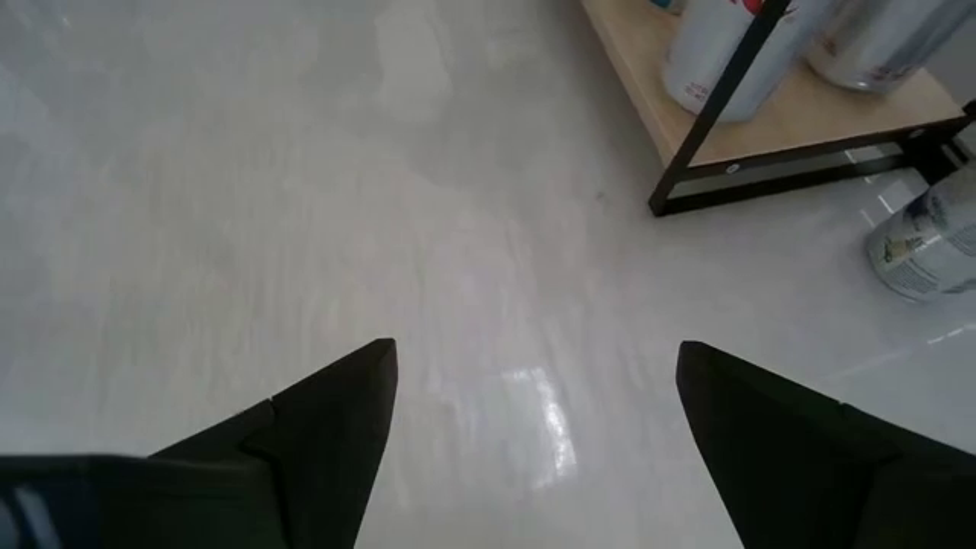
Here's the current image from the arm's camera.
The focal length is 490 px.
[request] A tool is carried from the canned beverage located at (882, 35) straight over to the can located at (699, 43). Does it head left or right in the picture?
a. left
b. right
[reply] a
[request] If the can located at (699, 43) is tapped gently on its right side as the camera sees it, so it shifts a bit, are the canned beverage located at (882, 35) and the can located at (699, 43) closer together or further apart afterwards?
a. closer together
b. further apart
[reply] b
